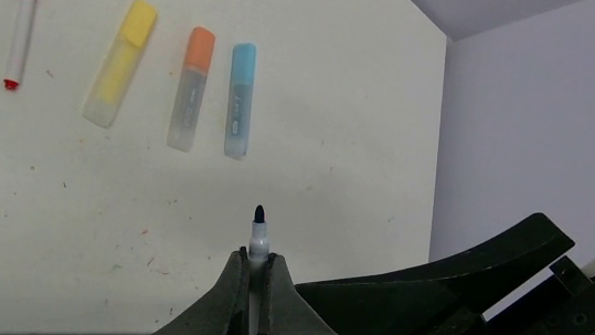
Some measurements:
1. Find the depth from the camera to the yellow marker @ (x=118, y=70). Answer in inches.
~14 in.
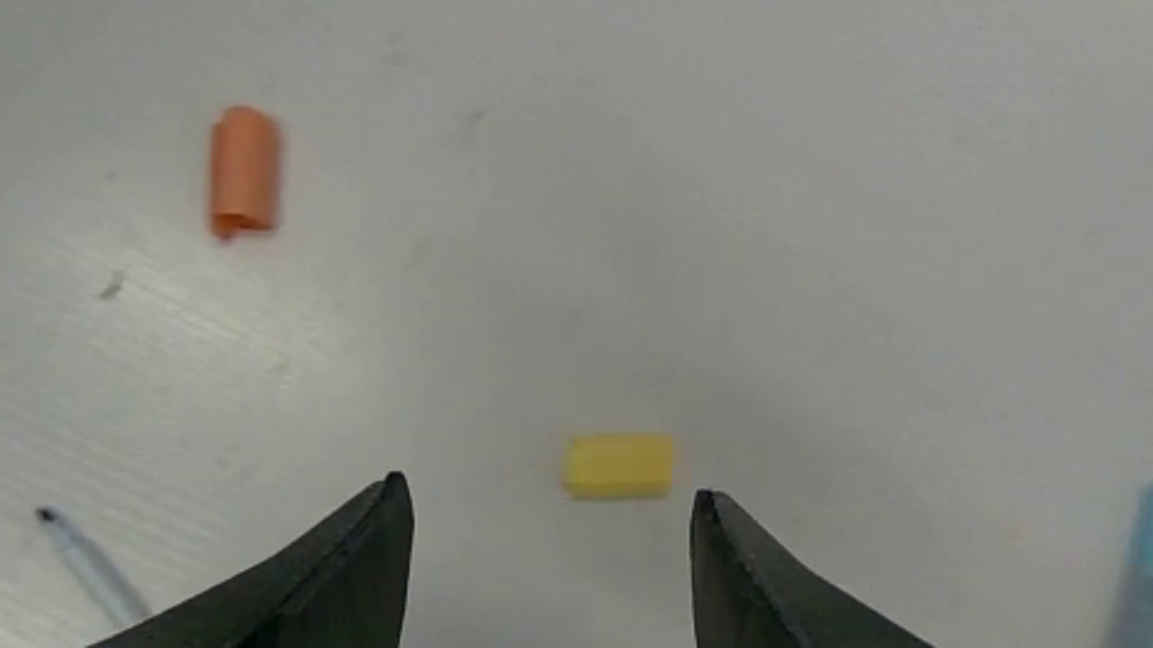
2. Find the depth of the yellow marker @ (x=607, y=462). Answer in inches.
~14 in.
